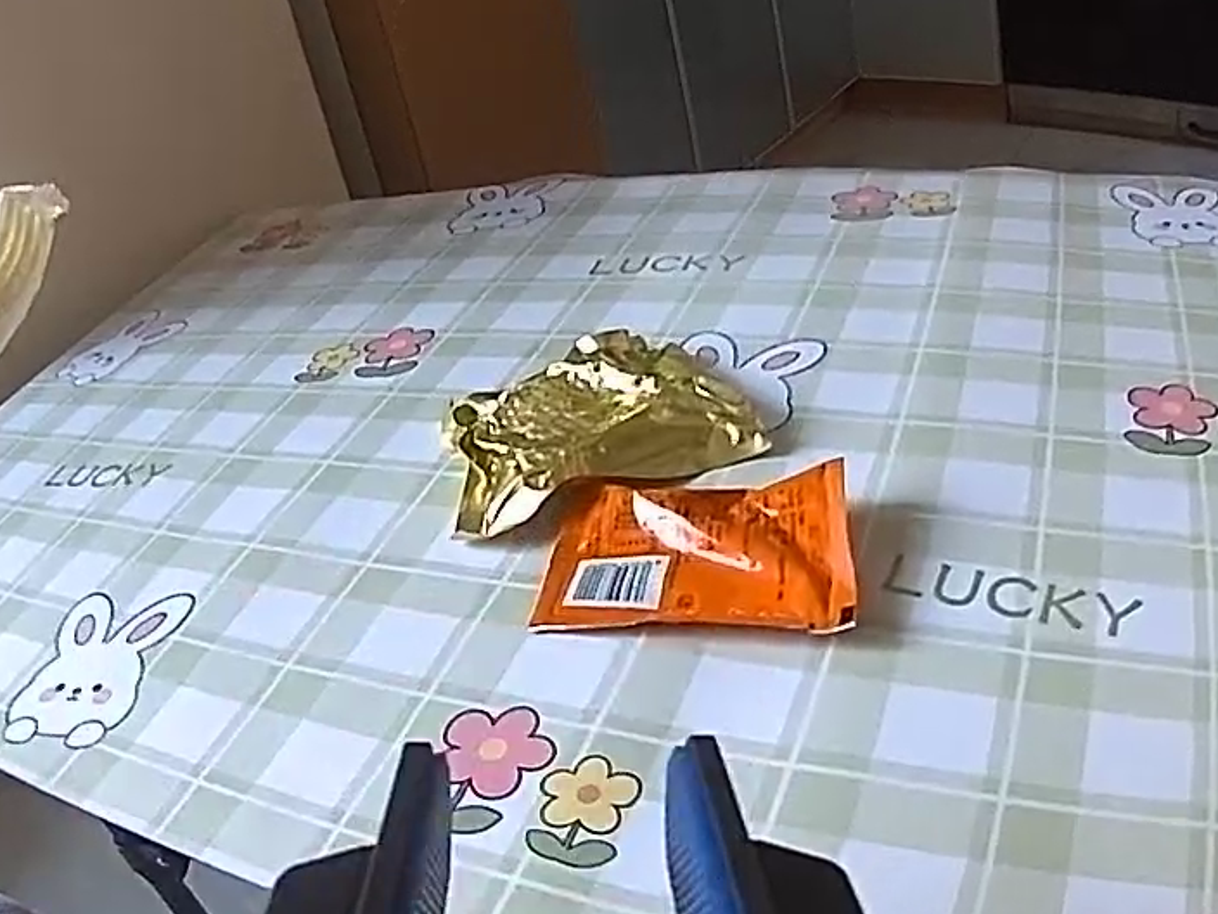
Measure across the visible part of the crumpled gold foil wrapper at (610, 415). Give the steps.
True size ≈ 12.6 cm
Endpoints: (458, 463), (729, 379)
Size in the image = √((729 − 458)² + (463 − 379)²) = 284 px
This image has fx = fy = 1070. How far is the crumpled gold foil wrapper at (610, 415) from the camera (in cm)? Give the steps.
Depth = focal length × true size / size in the image = 1070 × 12.6 / 284 = 47.5 cm
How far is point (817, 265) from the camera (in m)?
0.578
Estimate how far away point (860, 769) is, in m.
0.310
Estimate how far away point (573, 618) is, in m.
0.390
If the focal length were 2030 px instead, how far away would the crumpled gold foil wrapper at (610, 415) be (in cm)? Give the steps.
Depth = focal length × true size / size in the image = 2030 × 12.6 / 284 = 90.1 cm
